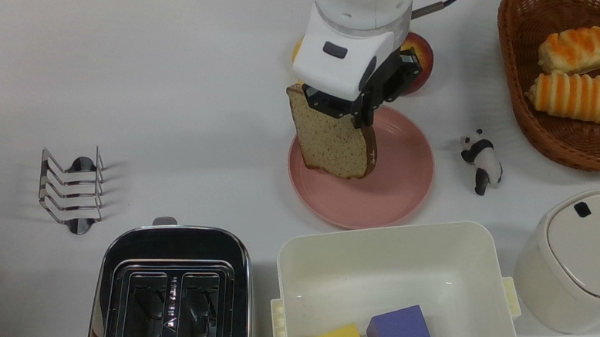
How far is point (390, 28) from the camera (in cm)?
59.7
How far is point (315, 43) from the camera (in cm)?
60.6
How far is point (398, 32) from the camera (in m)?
0.61
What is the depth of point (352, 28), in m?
0.59
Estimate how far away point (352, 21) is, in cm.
58.3
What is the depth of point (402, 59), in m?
0.73
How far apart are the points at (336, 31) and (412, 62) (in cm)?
15.7
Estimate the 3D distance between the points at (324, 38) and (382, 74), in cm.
9.1
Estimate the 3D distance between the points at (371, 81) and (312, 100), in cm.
7.6
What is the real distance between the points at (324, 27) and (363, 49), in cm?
4.1
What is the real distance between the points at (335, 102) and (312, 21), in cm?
16.6
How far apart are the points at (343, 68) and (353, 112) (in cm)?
17.4
